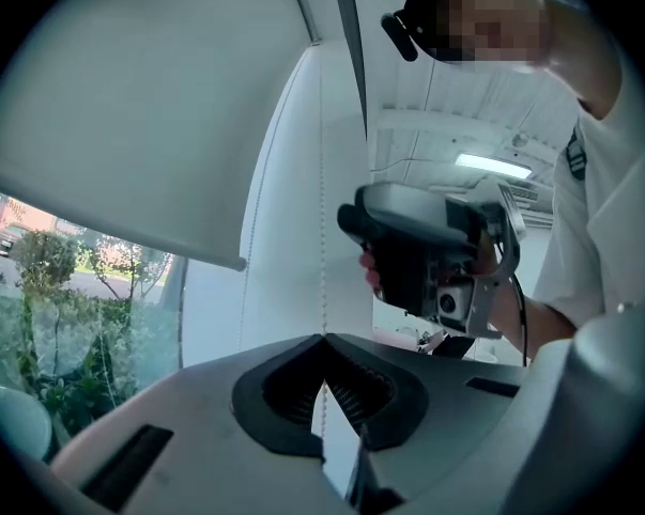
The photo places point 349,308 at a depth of 20 centimeters.
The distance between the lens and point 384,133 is 143 centimeters.
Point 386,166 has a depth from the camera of 192 centimeters.
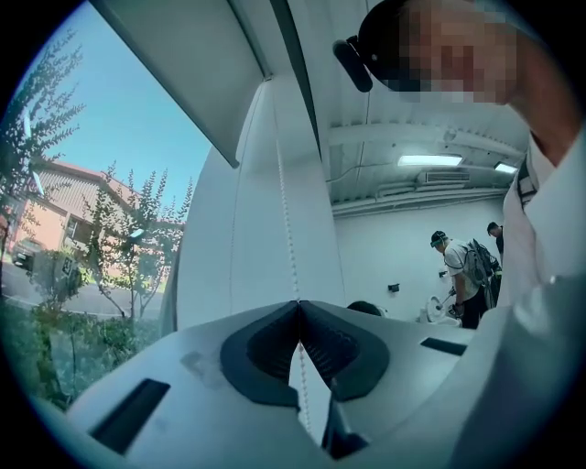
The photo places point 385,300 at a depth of 197 centimeters.
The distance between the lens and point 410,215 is 235 centimeters.
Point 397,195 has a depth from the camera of 210 centimeters.
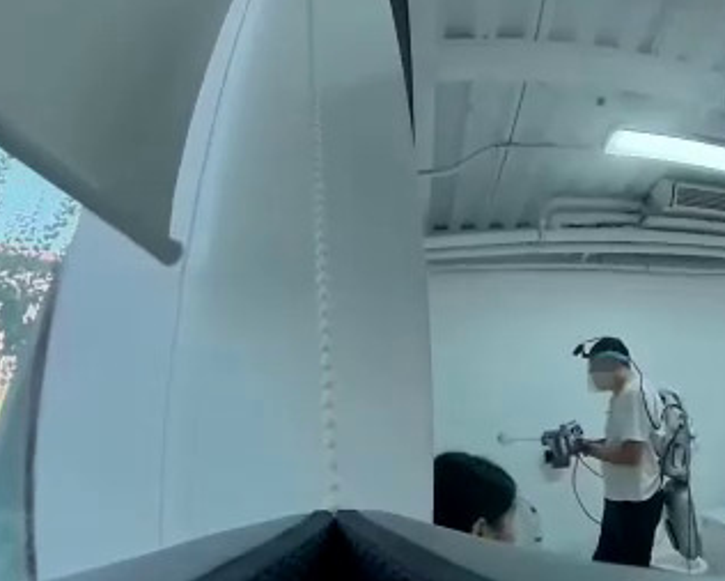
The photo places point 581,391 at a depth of 233 centimeters.
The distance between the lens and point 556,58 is 140 centimeters.
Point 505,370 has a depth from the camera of 245 centimeters.
